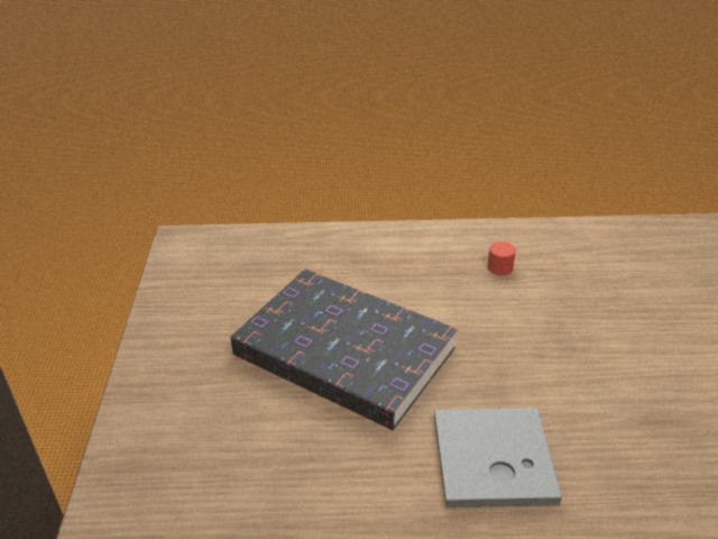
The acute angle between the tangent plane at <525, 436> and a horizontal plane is 0 degrees.
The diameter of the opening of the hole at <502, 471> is 0.9 in.
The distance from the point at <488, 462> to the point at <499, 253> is 11.0 in.
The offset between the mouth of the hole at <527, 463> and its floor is 0.2 in.
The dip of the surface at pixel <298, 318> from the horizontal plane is 0 degrees.
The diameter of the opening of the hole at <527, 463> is 0.4 in.
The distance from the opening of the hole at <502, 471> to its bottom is 0.2 in.
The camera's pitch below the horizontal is 38 degrees.
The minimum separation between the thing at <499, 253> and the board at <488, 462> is 8.2 in.
